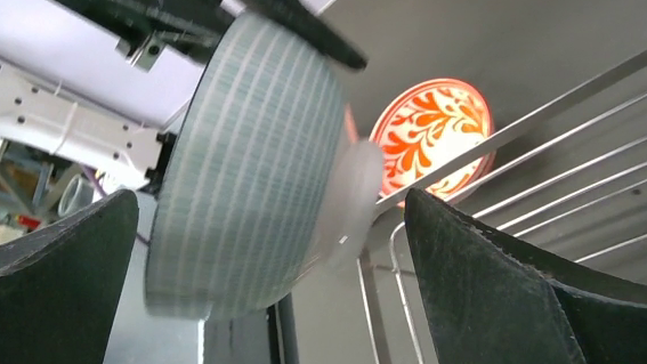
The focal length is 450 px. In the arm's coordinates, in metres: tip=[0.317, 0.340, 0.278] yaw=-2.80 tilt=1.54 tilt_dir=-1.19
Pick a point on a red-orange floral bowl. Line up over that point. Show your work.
Red-orange floral bowl: at (434, 133)
Going straight down, the gripper lands at: (545, 332)
Offset right in the image: about -0.034 m
Offset up in the image: about 0.177 m
Image right, in the arm's axes = (cos(yaw), sin(yaw)) = (cos(-2.80), sin(-2.80)) = (-0.942, -0.335)
Image up, in the arm's axes = (-sin(yaw), cos(yaw)) = (0.335, -0.942)
Move = offset right * image right + offset up * image up = -0.034 * (-0.942, -0.335) + 0.177 * (0.335, -0.942) = (0.091, -0.155) m
Target = tip + move = (0.317, 0.340) + (0.091, -0.155) = (0.408, 0.185) m
Distance to move = sqrt(0.091^2 + (-0.155)^2) = 0.180 m
Lined up before the move (within 0.02 m)? 0.180 >= 0.02, so no
